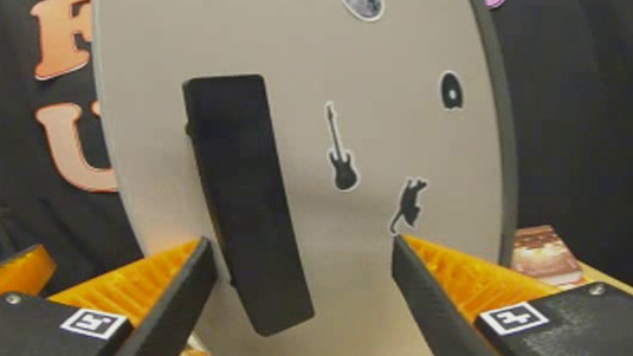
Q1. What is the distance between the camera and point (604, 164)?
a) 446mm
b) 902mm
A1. b) 902mm

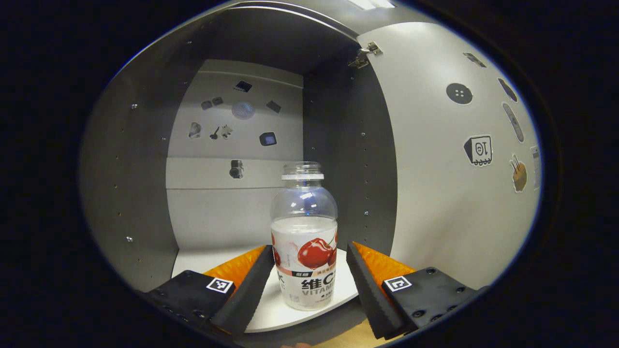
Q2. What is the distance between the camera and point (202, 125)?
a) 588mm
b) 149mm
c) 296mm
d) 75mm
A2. c) 296mm

